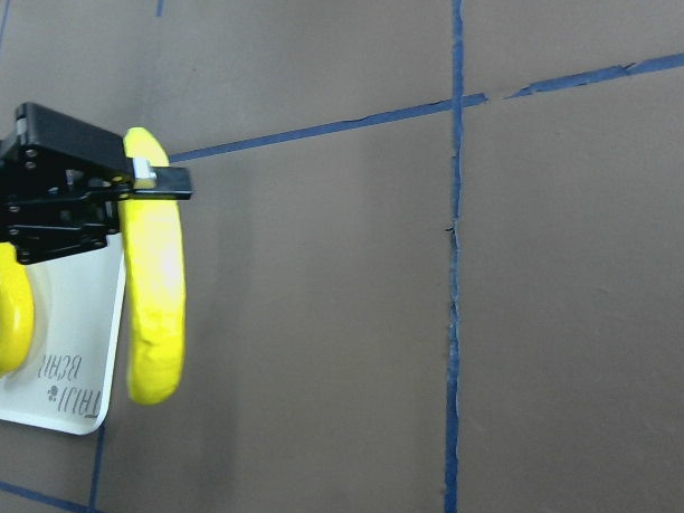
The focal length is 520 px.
**Work out how far the point at 60,343 is from the camera's viewpoint. Measure in cm. No need to be exact. Tell me briefly.**
Close to 64 cm.

**Camera-to-point at 116,227 range? Measure in cm. No need to be exact. Tell me briefly.**
Close to 36 cm.

**If I'm looking through this camera, how far away is the point at 115,201? Measure in cm. No need to be exact. Answer in a sentence.**
I'd estimate 35 cm.

**Which sits in front relative to the camera, the point at 448,450 or the point at 644,464? Tell me briefly.**
Should be the point at 644,464.

**The point at 654,258 and the point at 464,31: which of them is farther from the lens? Tell me briefly.**
The point at 464,31.

**What's the as-the-crow-flies distance from the point at 448,450 to the point at 644,464? Measure in cm. No need to be exact. Tell me briefly.**
Around 13 cm, point to point.

